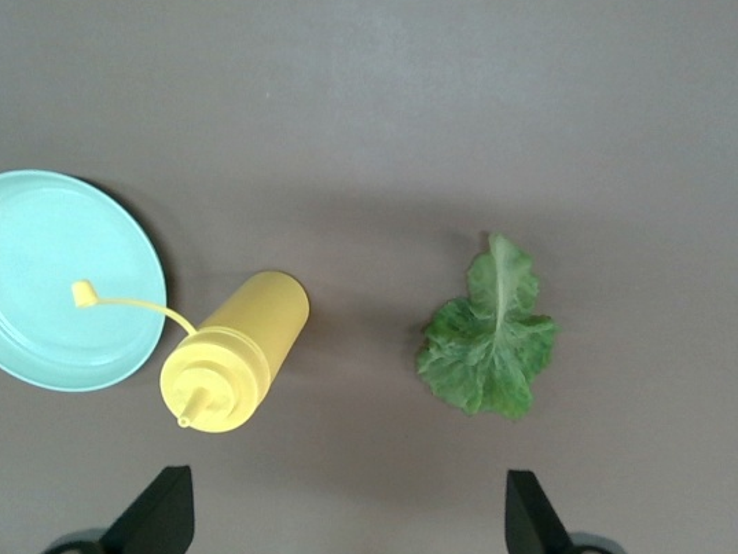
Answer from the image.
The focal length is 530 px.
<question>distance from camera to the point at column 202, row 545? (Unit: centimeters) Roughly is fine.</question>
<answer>It's about 56 centimeters away.</answer>
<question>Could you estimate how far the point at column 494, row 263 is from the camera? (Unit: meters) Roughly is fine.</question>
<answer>About 0.44 meters.</answer>
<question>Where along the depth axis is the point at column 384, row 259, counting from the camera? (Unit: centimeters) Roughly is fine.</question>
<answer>Maybe 46 centimeters.</answer>
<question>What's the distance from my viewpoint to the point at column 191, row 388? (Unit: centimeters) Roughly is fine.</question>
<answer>I'd estimate 32 centimeters.</answer>
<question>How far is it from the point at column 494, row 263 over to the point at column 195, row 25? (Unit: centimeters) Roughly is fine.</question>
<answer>roughly 30 centimeters</answer>
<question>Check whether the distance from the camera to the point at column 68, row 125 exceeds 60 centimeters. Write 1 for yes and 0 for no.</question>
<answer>0</answer>
